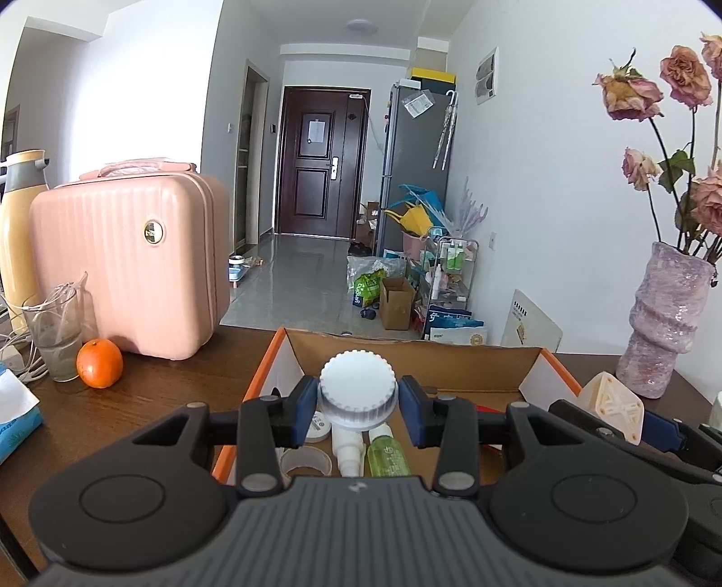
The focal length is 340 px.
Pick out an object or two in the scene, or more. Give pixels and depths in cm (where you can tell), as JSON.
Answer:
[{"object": "tissue pack", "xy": [15, 416]}, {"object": "open orange-and-white cardboard box", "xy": [288, 361], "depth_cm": 36.0}, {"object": "brown table", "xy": [157, 389], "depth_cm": 34.3}, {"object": "glass", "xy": [56, 334]}, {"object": "yellow thermos", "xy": [20, 235]}, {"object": "white ribbed round cap", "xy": [358, 389], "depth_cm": 13.9}]

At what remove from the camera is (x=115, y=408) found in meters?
0.294

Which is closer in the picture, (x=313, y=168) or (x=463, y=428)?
(x=463, y=428)

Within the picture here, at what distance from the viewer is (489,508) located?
50 millimetres

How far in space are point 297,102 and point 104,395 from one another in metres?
4.654

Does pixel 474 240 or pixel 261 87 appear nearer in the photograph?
pixel 474 240

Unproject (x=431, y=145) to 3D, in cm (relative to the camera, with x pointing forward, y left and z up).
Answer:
(262.9, -61.8, 133.3)

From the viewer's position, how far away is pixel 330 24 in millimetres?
2791

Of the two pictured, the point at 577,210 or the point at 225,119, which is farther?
the point at 225,119

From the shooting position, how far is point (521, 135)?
1353 mm

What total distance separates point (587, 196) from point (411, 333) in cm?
145.7

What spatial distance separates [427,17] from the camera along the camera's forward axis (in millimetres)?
2257

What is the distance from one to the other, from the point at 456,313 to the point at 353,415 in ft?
6.159

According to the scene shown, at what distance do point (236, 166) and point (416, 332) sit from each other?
2444 millimetres

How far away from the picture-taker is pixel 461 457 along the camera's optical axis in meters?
0.068

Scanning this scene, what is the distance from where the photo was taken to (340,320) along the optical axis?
2.359m

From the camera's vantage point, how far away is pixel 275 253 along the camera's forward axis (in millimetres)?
3734

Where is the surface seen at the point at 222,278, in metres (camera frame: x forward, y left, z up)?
(0.436, 0.188, 0.031)
